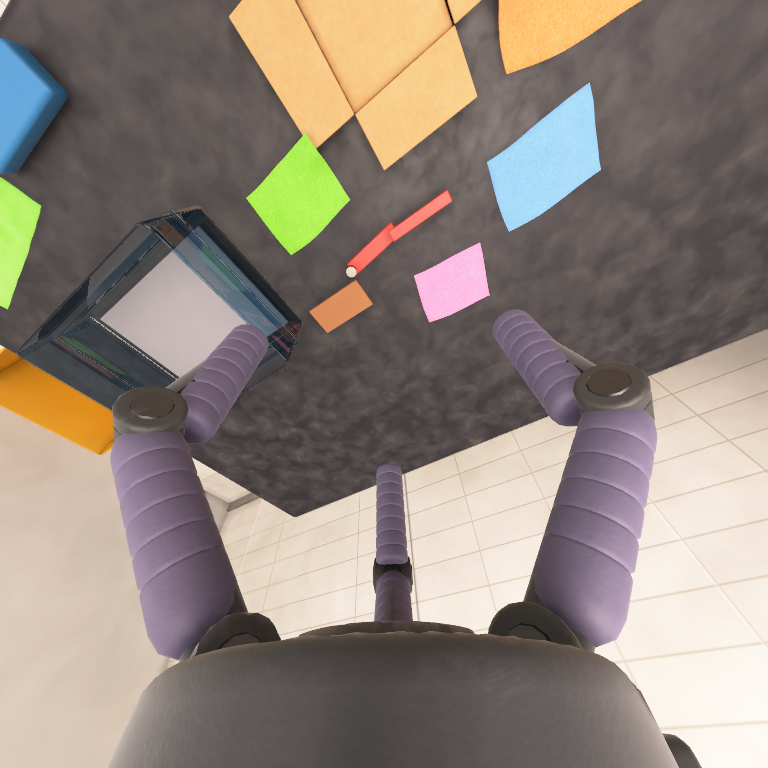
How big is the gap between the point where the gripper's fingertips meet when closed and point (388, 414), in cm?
54.7

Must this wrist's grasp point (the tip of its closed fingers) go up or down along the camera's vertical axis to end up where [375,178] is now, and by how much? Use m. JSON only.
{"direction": "up", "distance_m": 0.280}

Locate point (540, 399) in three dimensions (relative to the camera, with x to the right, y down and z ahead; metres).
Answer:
(0.042, 0.004, 0.080)

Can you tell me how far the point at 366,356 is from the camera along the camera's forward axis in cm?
57.5

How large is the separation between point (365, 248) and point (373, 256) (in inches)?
0.65

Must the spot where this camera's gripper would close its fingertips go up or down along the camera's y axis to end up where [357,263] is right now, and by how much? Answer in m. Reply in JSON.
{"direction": "up", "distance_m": 0.190}

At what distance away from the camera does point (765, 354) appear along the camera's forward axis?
100.1cm

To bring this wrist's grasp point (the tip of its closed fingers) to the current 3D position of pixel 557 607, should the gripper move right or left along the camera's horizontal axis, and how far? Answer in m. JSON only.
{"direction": "right", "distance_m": 0.028}

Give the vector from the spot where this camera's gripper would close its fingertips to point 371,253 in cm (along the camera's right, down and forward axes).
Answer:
(-1.9, -20.2, 32.1)

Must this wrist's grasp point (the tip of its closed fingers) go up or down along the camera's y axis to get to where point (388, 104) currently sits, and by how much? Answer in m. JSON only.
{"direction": "up", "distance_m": 0.331}

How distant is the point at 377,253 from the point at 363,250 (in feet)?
0.071

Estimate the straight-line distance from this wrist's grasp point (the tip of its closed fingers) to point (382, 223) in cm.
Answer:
38.6

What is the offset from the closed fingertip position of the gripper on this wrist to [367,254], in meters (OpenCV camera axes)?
(-0.025, -0.201, 0.322)

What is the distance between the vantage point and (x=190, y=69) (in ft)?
1.092

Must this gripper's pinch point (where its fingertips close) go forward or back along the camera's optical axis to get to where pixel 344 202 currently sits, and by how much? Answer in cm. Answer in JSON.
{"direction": "forward", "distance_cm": 28.5}

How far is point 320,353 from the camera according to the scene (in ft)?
1.864

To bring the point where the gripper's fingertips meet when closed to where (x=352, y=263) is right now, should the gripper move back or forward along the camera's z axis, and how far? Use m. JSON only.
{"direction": "forward", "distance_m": 0.330}

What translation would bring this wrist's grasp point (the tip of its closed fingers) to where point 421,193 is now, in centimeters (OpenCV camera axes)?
(5.2, -26.8, 28.2)

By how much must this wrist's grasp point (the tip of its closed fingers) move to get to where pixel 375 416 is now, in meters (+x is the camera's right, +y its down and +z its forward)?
(-0.019, 0.071, 0.546)

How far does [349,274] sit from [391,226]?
92mm
